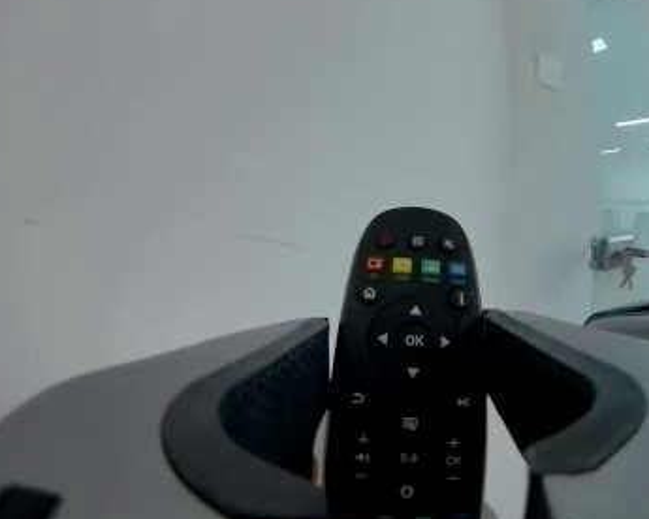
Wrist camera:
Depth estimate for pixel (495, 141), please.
I'd estimate 461 mm.
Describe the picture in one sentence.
A gripper holds a black remote control upright in front of a plain white wall, with a glass door and its lock at the right.
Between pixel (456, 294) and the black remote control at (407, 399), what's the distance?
About 44 mm, straight-line.
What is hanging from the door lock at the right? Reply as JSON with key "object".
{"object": "keys"}
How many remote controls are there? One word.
One
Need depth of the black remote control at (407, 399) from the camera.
Approximately 104 mm.
